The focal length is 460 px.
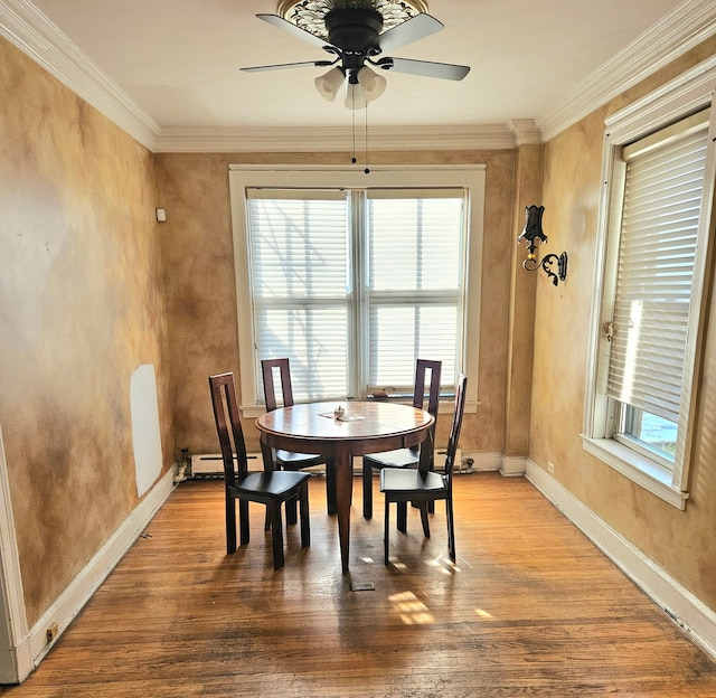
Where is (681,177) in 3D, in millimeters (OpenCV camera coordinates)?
(1538, -815, 2195)

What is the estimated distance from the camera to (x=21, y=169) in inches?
77.4

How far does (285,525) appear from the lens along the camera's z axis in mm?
3068

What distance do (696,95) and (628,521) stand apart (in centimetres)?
212

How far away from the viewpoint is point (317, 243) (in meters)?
3.76

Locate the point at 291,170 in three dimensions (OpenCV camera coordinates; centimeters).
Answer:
(-53, -141, 365)

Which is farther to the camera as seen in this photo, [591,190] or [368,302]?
[368,302]

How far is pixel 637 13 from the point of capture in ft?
6.60

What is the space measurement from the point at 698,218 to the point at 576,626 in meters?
1.92

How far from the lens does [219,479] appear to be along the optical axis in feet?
12.8

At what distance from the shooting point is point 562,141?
10.6 ft

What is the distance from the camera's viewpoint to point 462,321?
12.7 ft

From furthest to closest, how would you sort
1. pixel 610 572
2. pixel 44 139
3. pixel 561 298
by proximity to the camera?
pixel 561 298
pixel 610 572
pixel 44 139

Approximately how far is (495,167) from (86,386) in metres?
3.25

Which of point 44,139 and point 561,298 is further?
point 561,298

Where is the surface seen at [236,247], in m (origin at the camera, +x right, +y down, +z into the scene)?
(-0.97, -0.81, 3.69)

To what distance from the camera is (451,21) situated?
205cm

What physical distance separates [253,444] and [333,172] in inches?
91.9

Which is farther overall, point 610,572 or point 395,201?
point 395,201

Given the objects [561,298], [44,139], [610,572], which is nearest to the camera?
[44,139]

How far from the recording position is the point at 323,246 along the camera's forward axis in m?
3.77

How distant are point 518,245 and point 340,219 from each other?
1427 millimetres

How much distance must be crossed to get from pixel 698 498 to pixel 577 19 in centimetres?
219
